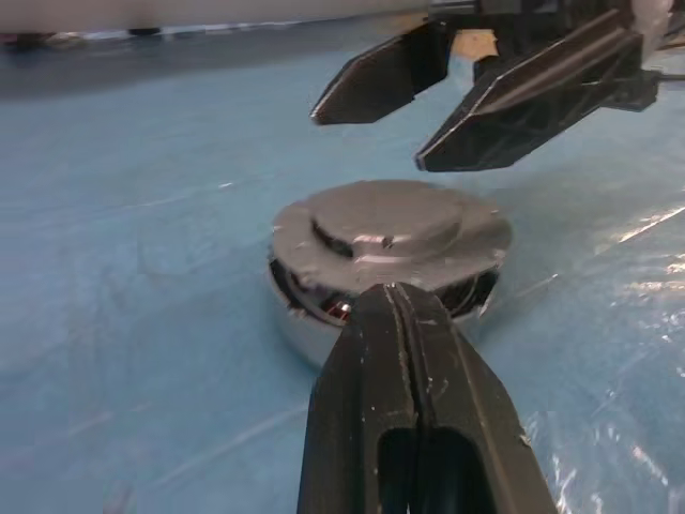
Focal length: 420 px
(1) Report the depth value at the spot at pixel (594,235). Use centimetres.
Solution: 24.3
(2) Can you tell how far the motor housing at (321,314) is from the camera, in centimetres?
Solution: 14.1
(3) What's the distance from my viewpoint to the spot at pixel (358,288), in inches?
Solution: 5.3
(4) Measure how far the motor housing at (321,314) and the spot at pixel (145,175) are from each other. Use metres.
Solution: 0.217
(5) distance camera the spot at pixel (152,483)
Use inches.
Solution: 5.3
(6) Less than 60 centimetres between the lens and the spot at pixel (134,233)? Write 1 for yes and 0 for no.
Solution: 1
